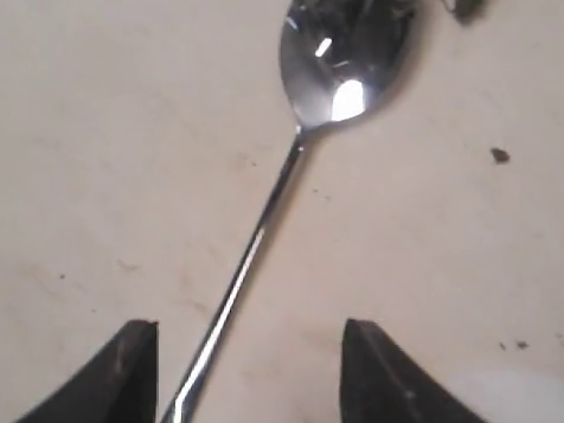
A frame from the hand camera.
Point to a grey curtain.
Not visible.

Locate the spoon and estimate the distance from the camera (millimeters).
(268,207), 201 mm

